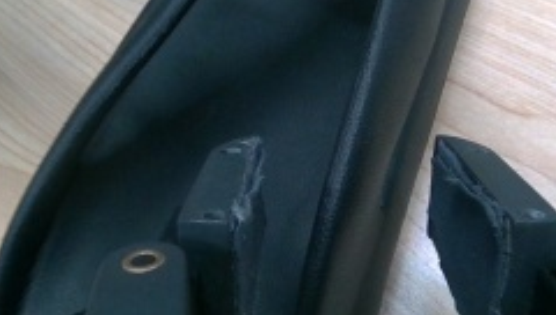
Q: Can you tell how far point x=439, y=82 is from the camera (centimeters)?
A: 15.8 cm.
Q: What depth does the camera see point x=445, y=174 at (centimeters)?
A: 9.0 cm.
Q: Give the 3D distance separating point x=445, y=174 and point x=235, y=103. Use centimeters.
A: 10.0 cm.
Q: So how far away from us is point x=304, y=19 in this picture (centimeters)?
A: 18.5 cm.
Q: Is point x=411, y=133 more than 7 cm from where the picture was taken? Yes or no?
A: Yes.
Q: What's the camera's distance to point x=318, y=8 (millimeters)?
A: 185 mm.
